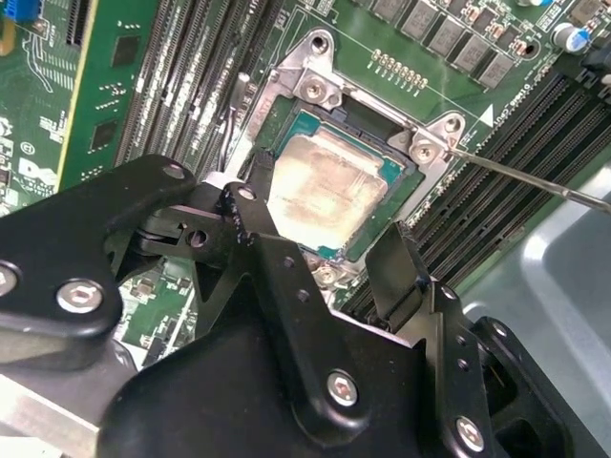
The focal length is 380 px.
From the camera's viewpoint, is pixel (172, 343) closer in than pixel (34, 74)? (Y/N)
N.
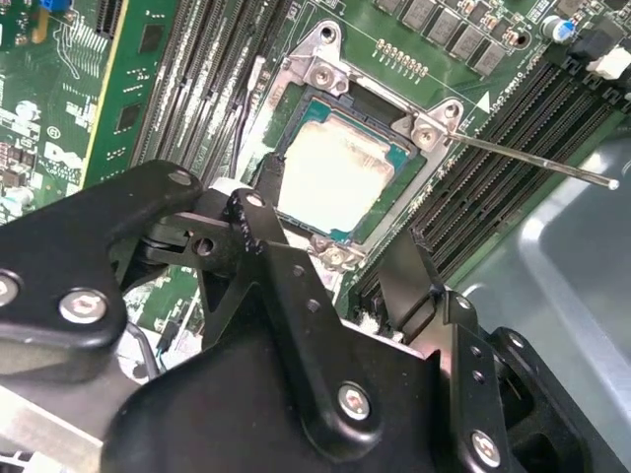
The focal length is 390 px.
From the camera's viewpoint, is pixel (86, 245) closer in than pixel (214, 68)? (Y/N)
Y.
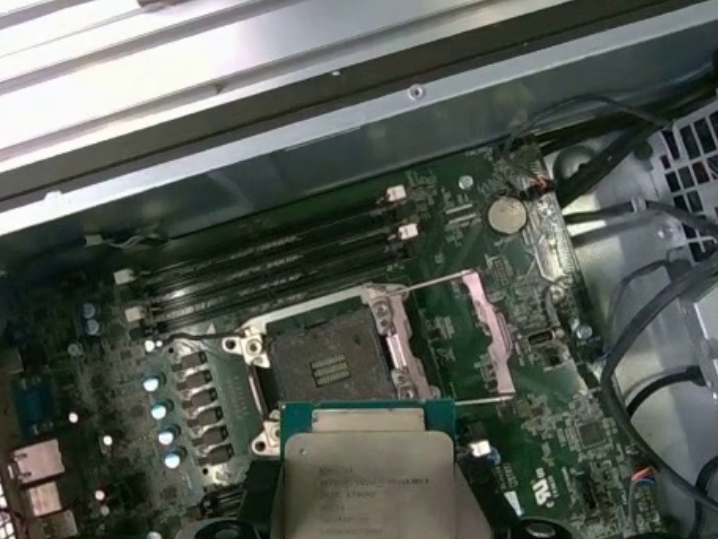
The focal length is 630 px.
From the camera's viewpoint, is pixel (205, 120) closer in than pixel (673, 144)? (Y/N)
Y.
